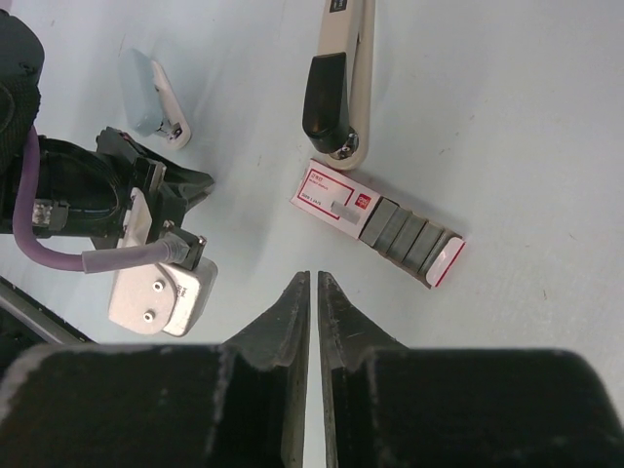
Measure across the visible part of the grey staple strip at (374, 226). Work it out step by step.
Actual span ≈ 3.5 cm
Opposite edges: (365, 242), (390, 201)
Span in pixels = sqrt((390 - 365)^2 + (242 - 201)^2) = 48 px
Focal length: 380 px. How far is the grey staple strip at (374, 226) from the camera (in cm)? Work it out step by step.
Depth = focal length * actual span / span in pixels = 380 * 3.5 / 48 = 27.7 cm
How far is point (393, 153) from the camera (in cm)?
29.1
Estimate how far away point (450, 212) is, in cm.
27.0
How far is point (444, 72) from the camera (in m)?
0.282
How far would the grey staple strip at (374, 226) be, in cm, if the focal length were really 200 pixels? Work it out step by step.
Depth = focal length * actual span / span in pixels = 200 * 3.5 / 48 = 14.6 cm
